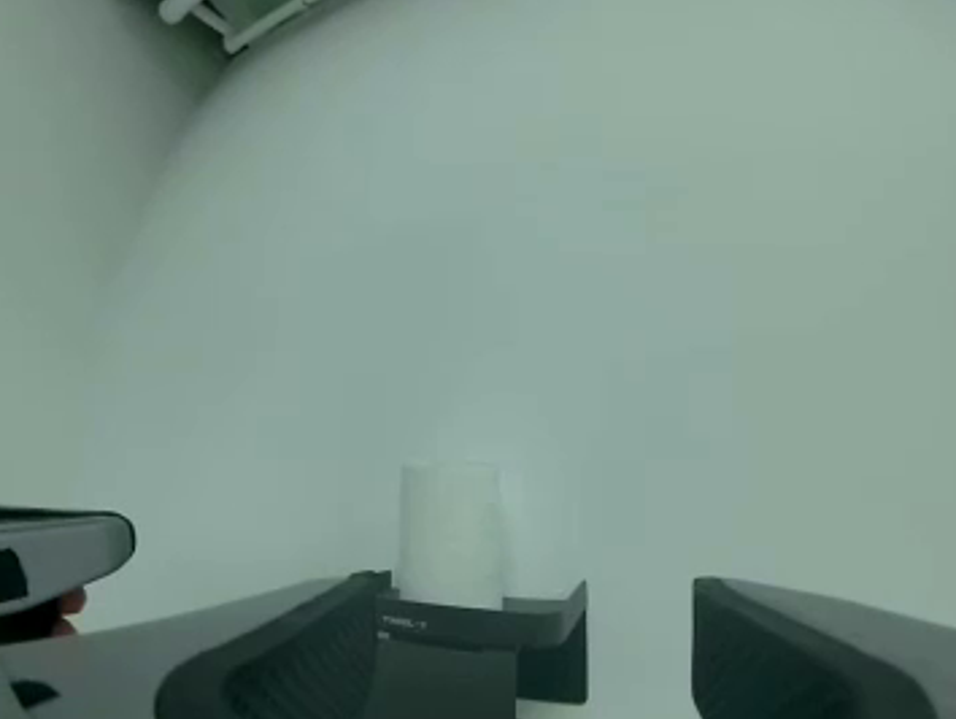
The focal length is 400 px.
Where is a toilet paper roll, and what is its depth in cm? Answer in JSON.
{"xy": [452, 514], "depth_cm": 26.1}
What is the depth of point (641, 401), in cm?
33.2
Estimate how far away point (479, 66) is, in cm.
57.7
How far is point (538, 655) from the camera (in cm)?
28.0
